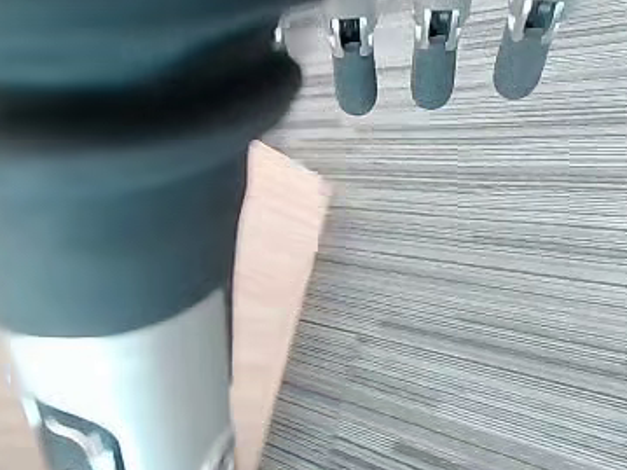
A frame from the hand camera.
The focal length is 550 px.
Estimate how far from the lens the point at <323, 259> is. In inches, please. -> 30.5
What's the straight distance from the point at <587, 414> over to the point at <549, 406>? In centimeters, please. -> 3.6
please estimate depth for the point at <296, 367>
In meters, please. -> 0.758
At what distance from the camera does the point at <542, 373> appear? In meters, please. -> 0.573
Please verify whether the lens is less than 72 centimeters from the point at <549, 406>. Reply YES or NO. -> YES
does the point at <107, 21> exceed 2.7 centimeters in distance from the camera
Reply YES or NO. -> YES
